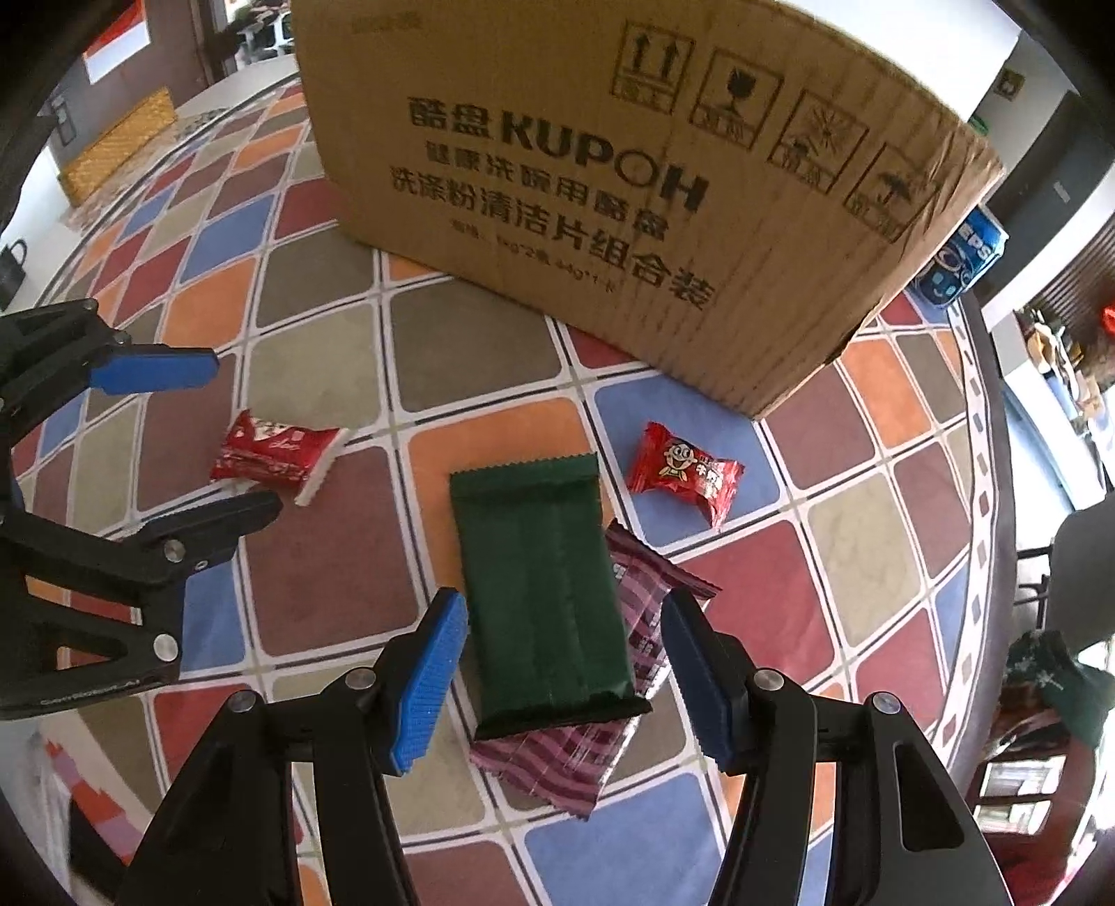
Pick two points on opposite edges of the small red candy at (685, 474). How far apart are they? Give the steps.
Actual size ≈ 4.1 cm
Opposite edges: (635, 453), (734, 496)
Size in the image = √((734 − 635)² + (496 − 453)²) = 108 px
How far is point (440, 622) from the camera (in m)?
0.098
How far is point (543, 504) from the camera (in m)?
0.142
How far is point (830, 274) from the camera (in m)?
0.092
